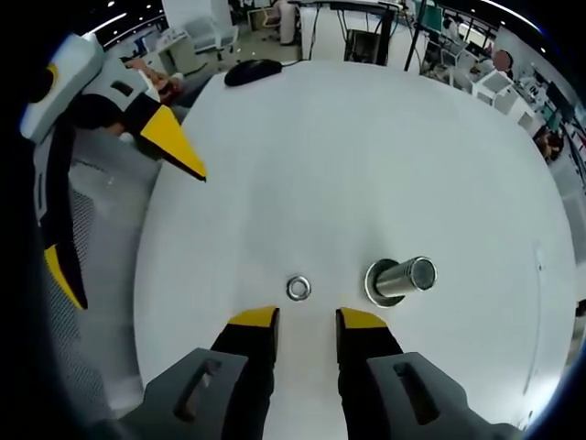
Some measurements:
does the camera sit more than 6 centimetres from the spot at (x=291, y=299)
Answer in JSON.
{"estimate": true}

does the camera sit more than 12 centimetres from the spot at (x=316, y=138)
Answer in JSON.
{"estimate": true}

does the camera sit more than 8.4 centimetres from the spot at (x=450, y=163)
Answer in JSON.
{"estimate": true}

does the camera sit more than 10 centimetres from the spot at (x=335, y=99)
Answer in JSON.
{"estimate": true}

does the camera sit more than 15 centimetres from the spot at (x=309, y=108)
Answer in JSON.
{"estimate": true}

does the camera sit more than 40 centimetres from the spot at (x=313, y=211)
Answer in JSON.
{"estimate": false}

